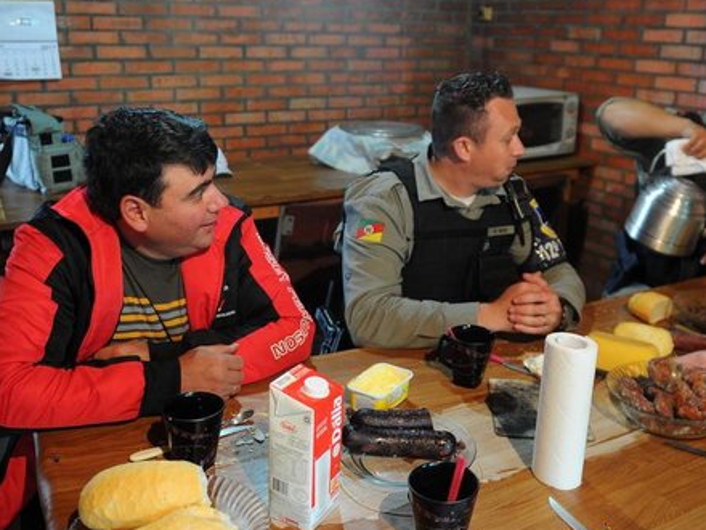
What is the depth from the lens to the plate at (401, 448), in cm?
122.3
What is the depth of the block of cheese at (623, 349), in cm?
164.1
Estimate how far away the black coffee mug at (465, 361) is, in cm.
151.5
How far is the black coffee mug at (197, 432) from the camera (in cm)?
116.3
